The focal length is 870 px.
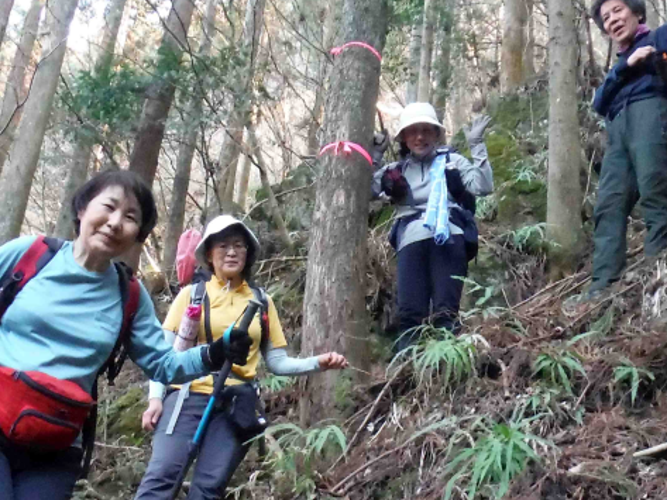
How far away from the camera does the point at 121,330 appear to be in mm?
3630

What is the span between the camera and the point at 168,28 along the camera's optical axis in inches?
370

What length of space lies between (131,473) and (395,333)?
85.5 inches

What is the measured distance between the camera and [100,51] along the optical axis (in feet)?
43.0

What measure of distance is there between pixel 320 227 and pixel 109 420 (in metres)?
2.62

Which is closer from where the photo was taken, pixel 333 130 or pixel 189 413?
pixel 189 413

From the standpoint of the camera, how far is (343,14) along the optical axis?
5804mm

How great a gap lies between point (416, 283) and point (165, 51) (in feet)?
18.8

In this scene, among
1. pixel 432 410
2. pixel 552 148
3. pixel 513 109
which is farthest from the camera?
pixel 513 109

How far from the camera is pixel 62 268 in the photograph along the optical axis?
11.7 ft

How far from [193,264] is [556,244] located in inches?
119

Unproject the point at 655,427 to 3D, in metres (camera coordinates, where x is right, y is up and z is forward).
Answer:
(1.35, -0.74, 3.54)

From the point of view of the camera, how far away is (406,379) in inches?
200

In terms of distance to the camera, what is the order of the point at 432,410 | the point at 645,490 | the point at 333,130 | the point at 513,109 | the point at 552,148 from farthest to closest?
the point at 513,109
the point at 552,148
the point at 333,130
the point at 432,410
the point at 645,490

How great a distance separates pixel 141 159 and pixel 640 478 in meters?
8.59

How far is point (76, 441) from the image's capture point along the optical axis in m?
3.62

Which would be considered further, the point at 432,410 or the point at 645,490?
the point at 432,410

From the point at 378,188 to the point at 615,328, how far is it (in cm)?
218

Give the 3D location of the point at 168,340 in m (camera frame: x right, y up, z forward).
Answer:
(-0.72, -0.40, 3.89)

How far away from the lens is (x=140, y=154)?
35.5ft

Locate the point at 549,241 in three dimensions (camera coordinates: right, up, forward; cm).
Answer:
(179, 6, 720)

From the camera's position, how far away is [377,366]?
5924 millimetres

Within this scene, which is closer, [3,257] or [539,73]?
[3,257]
